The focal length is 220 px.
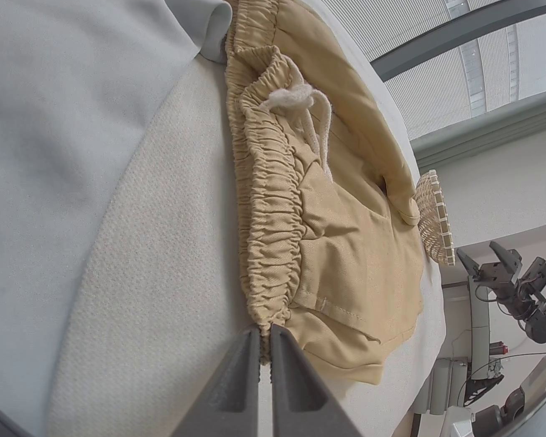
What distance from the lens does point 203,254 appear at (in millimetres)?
95

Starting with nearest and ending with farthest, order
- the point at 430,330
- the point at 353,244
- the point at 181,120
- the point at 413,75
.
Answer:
the point at 181,120
the point at 353,244
the point at 430,330
the point at 413,75

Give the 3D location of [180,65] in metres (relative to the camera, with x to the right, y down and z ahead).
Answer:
(-0.050, -0.085, 0.098)

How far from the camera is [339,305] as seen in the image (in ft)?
0.36

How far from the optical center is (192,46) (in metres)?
0.10

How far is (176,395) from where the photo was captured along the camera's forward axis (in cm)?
6.8

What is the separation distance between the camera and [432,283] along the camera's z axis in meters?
0.55

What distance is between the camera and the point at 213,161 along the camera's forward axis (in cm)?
11.1

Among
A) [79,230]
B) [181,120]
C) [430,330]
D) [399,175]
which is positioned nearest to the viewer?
[79,230]

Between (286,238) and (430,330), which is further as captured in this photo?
(430,330)

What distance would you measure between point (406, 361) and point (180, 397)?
1.191 ft

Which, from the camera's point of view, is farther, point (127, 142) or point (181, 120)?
point (181, 120)

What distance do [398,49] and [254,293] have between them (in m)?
1.62

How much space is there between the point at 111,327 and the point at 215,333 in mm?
44

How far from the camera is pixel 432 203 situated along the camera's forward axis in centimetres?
46.1

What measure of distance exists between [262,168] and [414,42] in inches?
62.57

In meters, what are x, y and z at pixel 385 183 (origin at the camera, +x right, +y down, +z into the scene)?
(0.155, -0.048, 0.279)

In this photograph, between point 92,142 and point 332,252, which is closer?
point 92,142

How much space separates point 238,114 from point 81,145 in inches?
3.31

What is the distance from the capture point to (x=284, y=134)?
0.403 ft

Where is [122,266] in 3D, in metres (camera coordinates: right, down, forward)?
(-0.056, 0.018, 0.069)

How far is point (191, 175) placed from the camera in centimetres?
10.0

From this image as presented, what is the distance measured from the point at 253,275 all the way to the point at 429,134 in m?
2.01
